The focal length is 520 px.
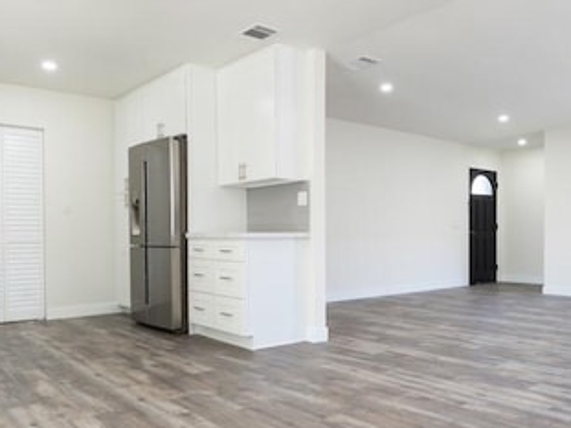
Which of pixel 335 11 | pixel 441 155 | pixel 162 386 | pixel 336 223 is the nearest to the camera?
pixel 162 386

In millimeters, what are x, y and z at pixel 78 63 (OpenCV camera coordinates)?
(-1936, -1408, 5197)

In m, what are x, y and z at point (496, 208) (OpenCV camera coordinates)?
(4.15, -0.10, 9.91)

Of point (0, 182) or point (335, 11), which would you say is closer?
point (335, 11)

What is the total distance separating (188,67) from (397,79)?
2158 mm

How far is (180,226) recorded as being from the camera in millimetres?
5007

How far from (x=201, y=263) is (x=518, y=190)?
7299mm

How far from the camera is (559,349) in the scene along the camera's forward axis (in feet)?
13.1

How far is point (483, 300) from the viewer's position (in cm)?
714

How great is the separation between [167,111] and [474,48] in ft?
9.82

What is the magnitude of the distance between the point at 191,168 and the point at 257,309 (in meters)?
1.59

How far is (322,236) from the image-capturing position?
4632 mm

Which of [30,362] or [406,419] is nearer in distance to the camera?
[406,419]

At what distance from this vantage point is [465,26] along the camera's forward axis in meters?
4.14

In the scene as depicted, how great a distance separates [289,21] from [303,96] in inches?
30.0

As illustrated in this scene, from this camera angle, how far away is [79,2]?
3850 millimetres

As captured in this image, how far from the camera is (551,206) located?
25.9 feet

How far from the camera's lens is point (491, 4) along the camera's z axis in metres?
3.73

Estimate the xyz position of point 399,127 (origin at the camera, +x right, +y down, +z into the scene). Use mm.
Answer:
(1783, -1321, 8030)

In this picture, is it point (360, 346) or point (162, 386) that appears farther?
point (360, 346)

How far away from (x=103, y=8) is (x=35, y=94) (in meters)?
2.60

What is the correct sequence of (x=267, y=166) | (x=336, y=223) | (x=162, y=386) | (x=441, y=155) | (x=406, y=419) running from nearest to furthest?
1. (x=406, y=419)
2. (x=162, y=386)
3. (x=267, y=166)
4. (x=336, y=223)
5. (x=441, y=155)

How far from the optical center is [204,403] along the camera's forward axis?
114 inches
